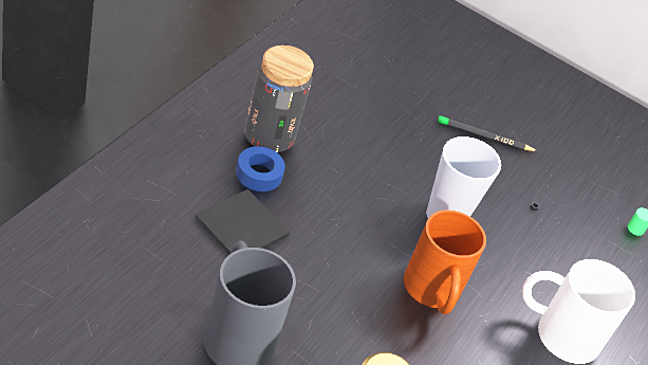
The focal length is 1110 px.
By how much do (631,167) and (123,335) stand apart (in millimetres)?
743

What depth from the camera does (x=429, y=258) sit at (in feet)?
3.994

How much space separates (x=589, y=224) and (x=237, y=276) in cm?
50.6

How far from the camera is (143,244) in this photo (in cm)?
123.1

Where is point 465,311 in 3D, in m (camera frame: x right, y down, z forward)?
(0.161, 0.147, 1.268)

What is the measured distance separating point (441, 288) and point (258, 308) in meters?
0.259

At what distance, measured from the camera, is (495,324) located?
1.265 meters

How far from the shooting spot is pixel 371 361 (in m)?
1.023

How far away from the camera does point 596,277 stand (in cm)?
125.4

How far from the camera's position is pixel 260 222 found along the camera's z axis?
128.4 centimetres

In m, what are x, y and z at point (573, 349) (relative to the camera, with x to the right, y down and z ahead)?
(0.275, 0.185, 1.235)

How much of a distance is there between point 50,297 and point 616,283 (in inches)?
24.31

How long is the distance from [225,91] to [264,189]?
176 millimetres

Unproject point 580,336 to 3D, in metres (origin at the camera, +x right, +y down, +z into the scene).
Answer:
(0.280, 0.168, 1.219)

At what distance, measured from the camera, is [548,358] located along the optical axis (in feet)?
4.095

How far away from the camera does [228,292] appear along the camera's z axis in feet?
3.509

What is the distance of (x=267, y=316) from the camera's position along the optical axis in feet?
3.539
